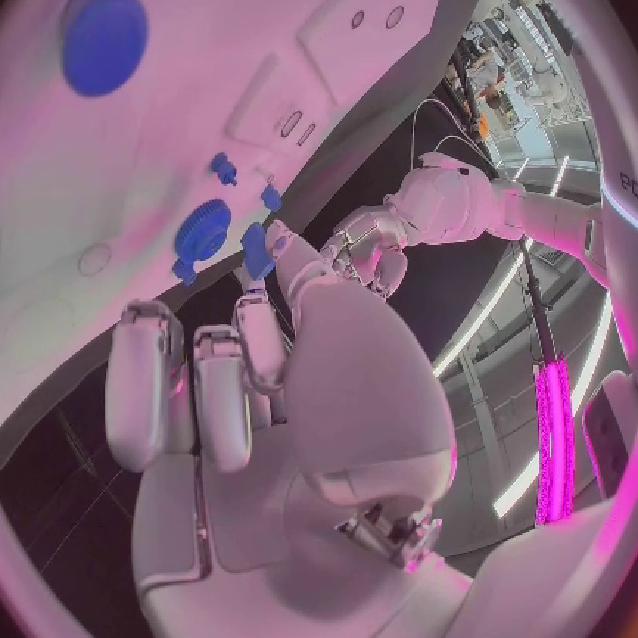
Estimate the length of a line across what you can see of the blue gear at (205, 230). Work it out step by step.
Actual span ≈ 5.8 cm
Opposite edges: (178, 258), (227, 209)
Apparent span = √((227 − 178)² + (258 − 209)²) = 69 px
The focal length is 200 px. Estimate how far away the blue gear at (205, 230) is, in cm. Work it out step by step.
Distance from the camera = focal length × actual span ÷ apparent span = 200 × 5.8 ÷ 69 = 16.8 cm
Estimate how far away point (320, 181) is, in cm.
39.0
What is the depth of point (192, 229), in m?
0.146
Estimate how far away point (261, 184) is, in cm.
20.7
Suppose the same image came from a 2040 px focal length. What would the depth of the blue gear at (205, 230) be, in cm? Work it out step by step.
Distance from the camera = focal length × actual span ÷ apparent span = 2040 × 5.8 ÷ 69 = 171.5 cm
